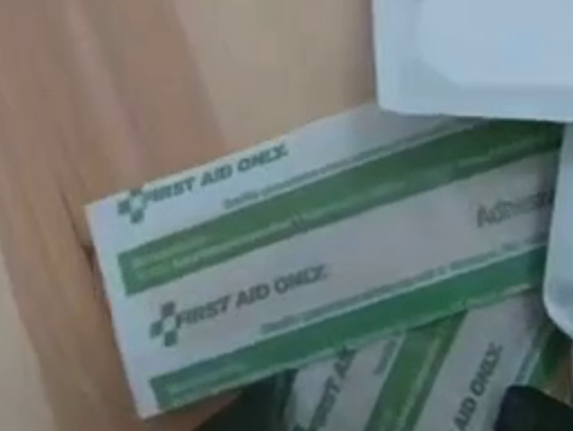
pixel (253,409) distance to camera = 9.5cm
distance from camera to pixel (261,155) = 11.3cm
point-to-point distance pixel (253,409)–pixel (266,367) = 1.3cm
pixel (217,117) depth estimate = 11.7cm
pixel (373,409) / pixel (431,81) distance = 4.9cm
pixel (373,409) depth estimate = 10.7cm
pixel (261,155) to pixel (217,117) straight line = 1.0cm
